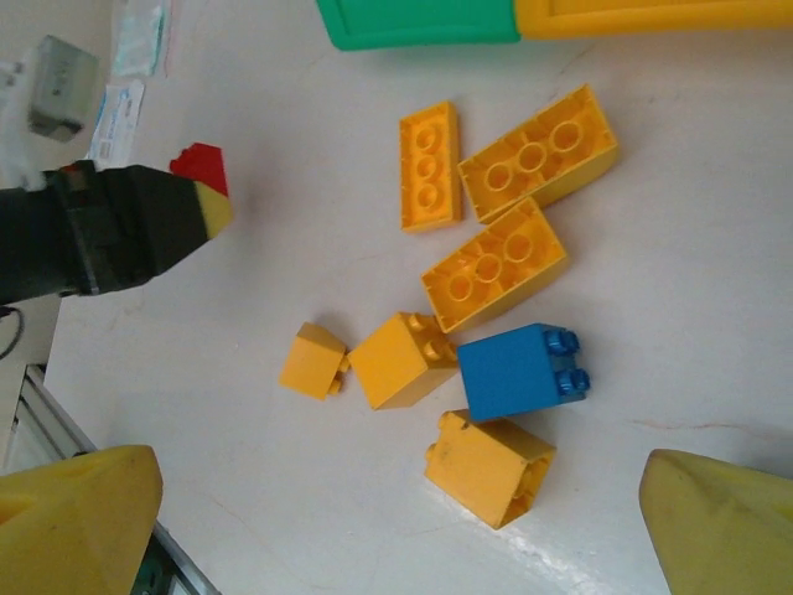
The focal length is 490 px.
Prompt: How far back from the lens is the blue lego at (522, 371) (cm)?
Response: 18.8 cm

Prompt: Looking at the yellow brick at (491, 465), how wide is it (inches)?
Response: 2.0 in

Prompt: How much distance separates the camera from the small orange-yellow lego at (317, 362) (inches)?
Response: 10.7 in

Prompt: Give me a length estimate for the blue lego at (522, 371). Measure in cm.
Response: 4.7 cm

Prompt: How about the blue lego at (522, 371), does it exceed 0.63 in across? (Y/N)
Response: Y

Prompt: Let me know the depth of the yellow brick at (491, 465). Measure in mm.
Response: 191 mm

